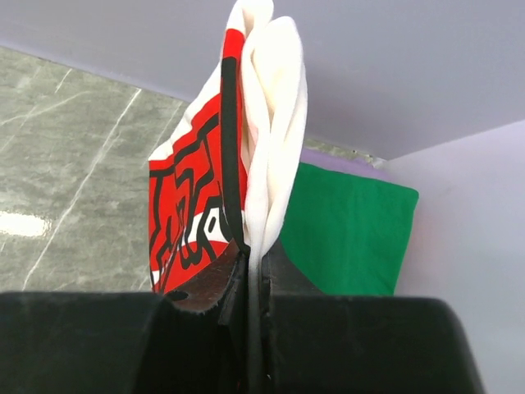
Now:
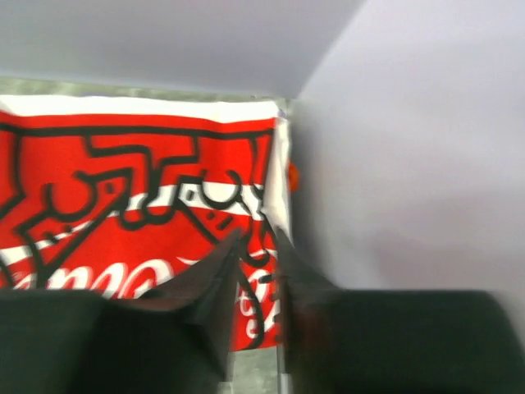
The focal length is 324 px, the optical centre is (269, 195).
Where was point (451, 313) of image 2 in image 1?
on the gripper
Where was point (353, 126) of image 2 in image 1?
[477, 212]
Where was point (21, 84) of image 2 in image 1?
[182, 106]
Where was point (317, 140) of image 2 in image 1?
[421, 206]
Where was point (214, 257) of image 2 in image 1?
on the gripper
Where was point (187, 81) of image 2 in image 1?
[319, 132]
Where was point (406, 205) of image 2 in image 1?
out of view
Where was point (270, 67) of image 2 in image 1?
[395, 139]
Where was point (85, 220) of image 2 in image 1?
hidden
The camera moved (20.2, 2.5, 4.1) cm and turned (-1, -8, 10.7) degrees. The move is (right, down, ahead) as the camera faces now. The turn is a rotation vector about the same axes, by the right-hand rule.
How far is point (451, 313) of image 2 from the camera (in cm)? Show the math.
Same point in image 1: it moves with the camera, so can't triangulate
Depth by eye ~ 3.2 cm
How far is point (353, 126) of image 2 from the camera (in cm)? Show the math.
Same point in image 1: (477, 212)
Lens distortion: small
With the camera's turn undone = (477, 212) rotated by (1, 8, -10.7) degrees = (546, 160)
Shift in x = 546 - 353 = 193 px
Pixels from centre = 546 - 269 = 277 px
Depth = (focal length * move right - pixels from centre * move ahead) / shift = (324 * 20.2 - 277 * 4.1) / 193 = (6544.8 - 1135.7) / 193 = 5409.1 / 193 = 28.0 cm
